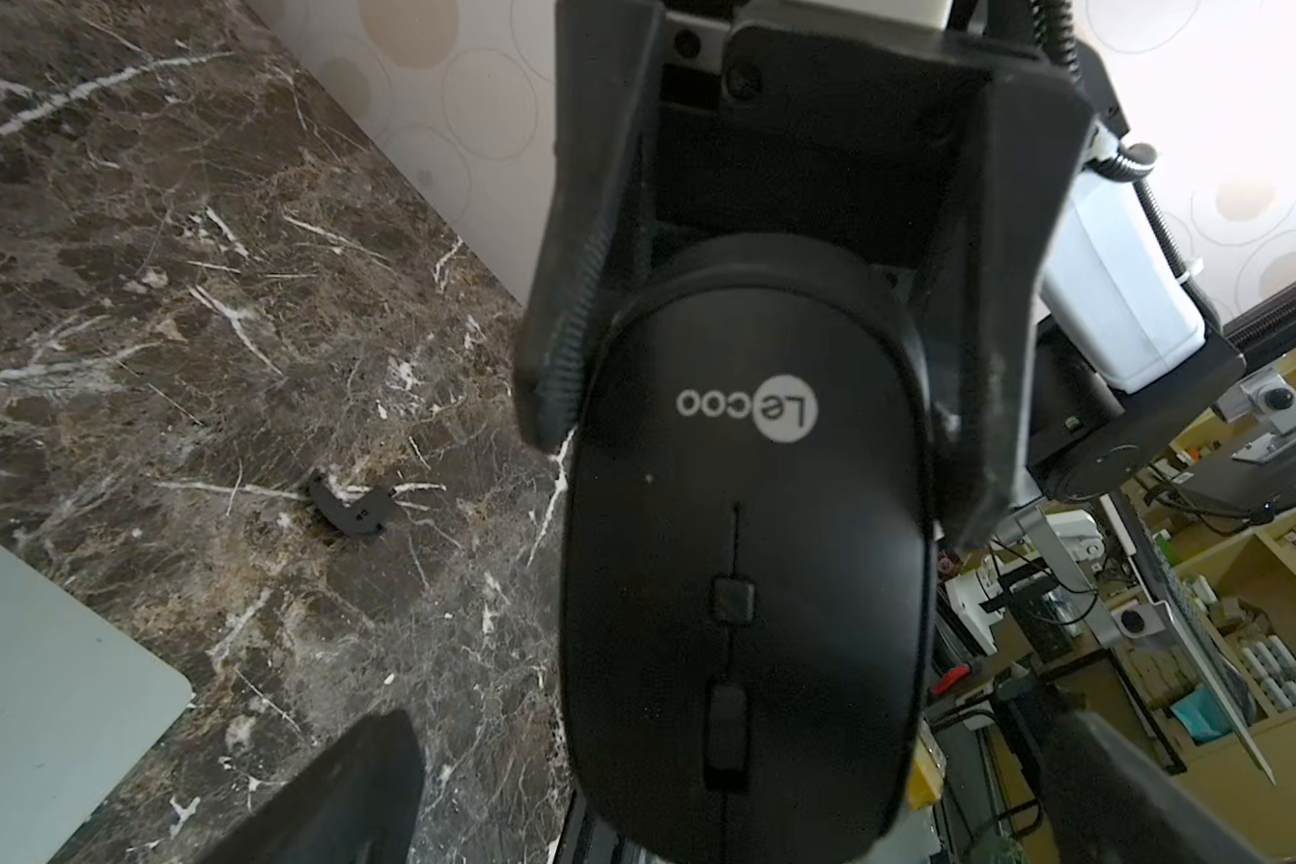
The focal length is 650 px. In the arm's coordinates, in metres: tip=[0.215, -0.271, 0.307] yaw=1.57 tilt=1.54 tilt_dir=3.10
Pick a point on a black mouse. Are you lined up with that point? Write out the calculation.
Black mouse: at (744, 600)
Spot straight below the gripper: (729, 745)
Offset right in the image ~ -0.012 m, ignoring height (the point only appears right of the landing spot because of the viewpoint)
Offset up in the image ~ 0.009 m
Image right, in the arm's axes = (cos(yaw), sin(yaw)) = (cos(1.57), sin(1.57)) = (0.001, 1.000)
Image up, in the arm's axes = (-sin(yaw), cos(yaw)) = (-1.000, 0.001)
Move = offset right * image right + offset up * image up = -0.012 * (0.001, 1.000) + 0.009 * (-1.000, 0.001) = (-0.009, -0.012) m
Goal = tip + move = (0.215, -0.271) + (-0.009, -0.012) = (0.206, -0.283) m
Length of the move = sqrt((-0.009)**2 + (-0.012)**2) = 0.015 m
Lined up (within 0.02 m)? 0.015 < 0.02, so yes
